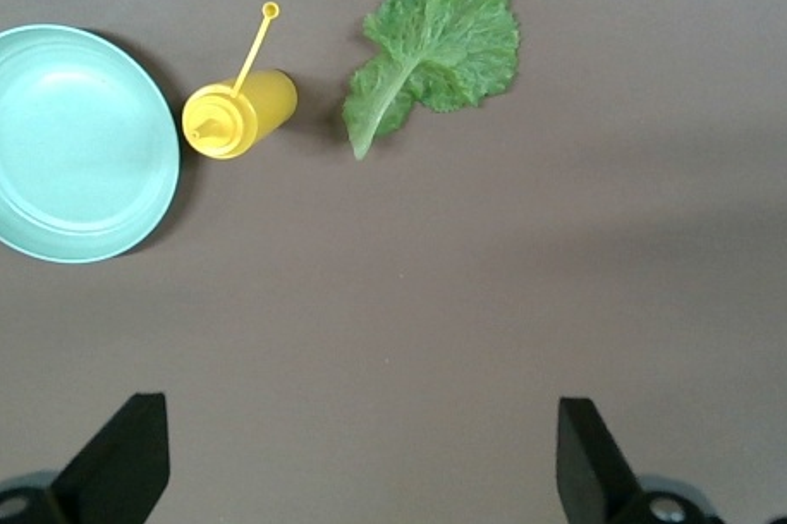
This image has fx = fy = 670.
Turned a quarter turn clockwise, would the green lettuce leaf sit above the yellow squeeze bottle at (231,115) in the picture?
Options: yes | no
no
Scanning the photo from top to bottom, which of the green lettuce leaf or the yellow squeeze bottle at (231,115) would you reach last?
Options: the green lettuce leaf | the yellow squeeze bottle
the yellow squeeze bottle
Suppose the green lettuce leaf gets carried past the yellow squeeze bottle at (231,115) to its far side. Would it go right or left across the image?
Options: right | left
left
